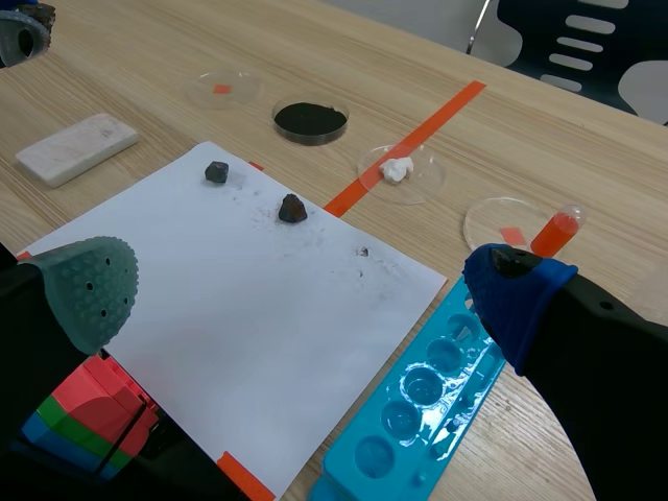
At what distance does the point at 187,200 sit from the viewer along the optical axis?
0.390m

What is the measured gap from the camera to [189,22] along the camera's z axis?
63.4 centimetres

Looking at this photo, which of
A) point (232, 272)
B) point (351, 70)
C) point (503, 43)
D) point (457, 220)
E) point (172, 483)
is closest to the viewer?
point (172, 483)

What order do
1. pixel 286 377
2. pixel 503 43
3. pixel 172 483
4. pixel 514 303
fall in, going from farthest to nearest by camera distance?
1. pixel 503 43
2. pixel 286 377
3. pixel 172 483
4. pixel 514 303

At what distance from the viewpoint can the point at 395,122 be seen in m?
0.488

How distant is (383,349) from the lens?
30.2cm

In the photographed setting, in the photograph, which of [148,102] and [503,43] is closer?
[148,102]

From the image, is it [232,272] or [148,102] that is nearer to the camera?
[232,272]

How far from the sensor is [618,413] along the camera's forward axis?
0.070m

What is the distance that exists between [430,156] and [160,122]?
310mm

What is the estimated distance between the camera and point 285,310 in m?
0.320

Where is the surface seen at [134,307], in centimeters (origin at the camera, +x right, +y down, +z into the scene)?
(-16.0, 4.6, 31.4)

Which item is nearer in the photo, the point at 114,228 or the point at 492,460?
the point at 492,460

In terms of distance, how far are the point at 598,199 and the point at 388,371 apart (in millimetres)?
310

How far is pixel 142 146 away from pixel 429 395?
384 millimetres

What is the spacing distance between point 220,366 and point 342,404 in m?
0.090

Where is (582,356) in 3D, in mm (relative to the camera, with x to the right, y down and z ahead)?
(46, 21, 77)

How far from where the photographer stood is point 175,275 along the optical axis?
0.336 meters

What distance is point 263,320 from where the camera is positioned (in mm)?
313

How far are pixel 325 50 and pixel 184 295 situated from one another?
437 millimetres

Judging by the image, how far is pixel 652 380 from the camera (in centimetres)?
6.3

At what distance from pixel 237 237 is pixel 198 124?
7.17 inches

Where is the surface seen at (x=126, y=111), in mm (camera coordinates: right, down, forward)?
(-253, -163, 478)
